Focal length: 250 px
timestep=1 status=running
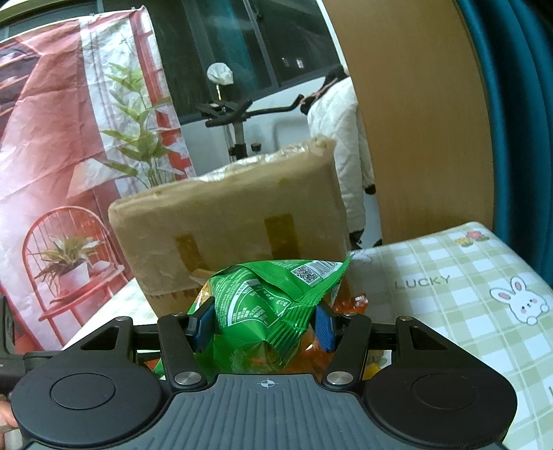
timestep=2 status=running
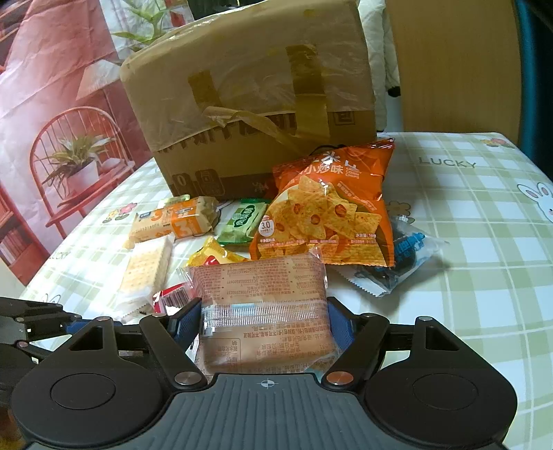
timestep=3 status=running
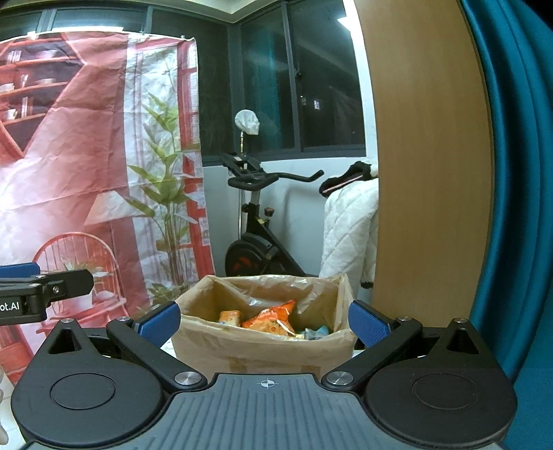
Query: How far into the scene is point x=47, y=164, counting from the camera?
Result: About 27.0 inches.
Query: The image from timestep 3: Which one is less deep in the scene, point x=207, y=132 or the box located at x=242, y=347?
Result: The box located at x=242, y=347.
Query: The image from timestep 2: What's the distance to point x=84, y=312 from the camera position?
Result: About 10.1 inches.
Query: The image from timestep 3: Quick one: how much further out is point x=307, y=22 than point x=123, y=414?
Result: About 47.6 inches.
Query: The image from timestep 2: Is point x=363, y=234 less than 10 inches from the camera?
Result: Yep.
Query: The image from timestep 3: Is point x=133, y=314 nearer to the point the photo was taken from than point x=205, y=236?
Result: Yep.
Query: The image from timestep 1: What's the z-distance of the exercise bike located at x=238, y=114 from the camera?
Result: About 36.7 inches.
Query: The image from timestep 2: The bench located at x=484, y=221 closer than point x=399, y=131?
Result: Yep.
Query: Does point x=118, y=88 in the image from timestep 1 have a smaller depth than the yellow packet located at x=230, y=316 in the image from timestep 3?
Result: Nope.
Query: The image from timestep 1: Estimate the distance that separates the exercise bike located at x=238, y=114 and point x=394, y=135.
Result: About 25.2 inches.
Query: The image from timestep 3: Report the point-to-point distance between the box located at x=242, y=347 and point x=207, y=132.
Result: About 65.8 inches.
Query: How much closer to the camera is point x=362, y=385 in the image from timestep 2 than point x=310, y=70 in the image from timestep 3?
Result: 51.5 inches.
